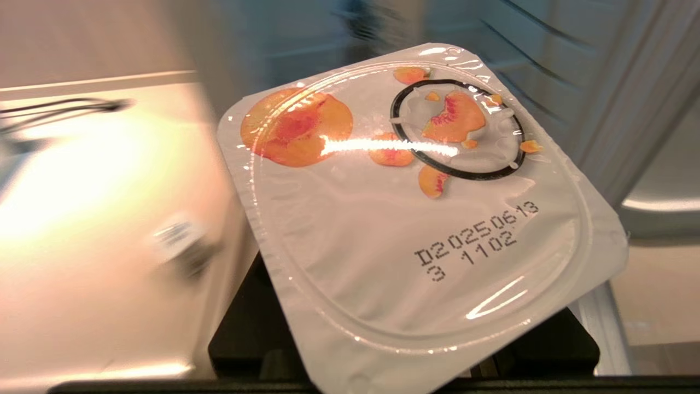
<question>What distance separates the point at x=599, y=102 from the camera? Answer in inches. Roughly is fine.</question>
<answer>12 in</answer>
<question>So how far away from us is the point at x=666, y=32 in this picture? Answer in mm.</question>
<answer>242 mm</answer>
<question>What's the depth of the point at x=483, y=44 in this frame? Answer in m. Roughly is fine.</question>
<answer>0.45 m</answer>
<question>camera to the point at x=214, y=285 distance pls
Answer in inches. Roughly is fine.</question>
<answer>17 in</answer>
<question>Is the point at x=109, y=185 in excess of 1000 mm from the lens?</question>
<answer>No</answer>
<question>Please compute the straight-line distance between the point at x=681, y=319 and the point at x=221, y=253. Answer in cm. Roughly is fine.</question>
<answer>54 cm</answer>
